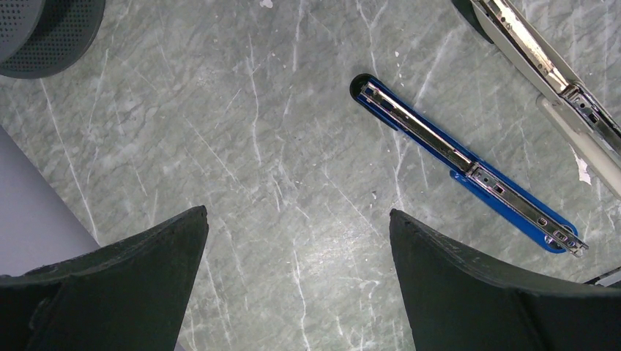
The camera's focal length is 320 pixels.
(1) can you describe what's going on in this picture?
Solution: a gripper with two dark fingers is over a grey marbled surface. an opened blue stapler lies to the right, with a similar pale grey one near the top right corner. there's also a dark round mesh-like object in the top left and a plain greyish-purple area along the left edge.
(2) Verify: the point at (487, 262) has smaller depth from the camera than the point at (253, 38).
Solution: yes
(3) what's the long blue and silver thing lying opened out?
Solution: it's a blue stapler that's been opened out flat.
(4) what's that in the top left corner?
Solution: it's a dark grey rounded object with a mesh-like, perforated surface, only partly in view.
